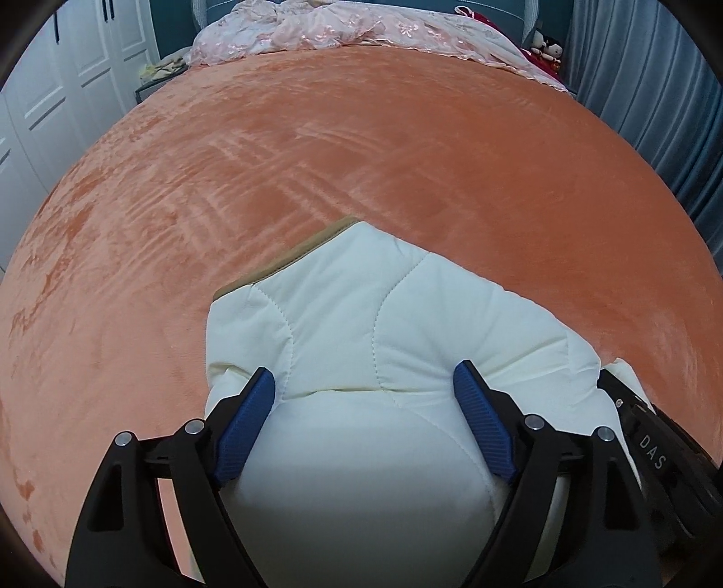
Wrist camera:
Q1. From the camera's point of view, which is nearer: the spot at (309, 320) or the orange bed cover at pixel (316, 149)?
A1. spot at (309, 320)

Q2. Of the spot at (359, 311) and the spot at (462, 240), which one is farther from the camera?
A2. spot at (462, 240)

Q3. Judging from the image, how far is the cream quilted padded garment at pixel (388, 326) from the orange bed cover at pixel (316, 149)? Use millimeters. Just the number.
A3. 231

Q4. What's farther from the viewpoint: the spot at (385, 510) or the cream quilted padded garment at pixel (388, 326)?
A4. cream quilted padded garment at pixel (388, 326)

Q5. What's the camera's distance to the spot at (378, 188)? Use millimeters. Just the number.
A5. 229

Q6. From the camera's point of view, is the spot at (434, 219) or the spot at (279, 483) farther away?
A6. spot at (434, 219)

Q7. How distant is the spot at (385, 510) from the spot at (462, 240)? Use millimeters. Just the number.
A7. 184

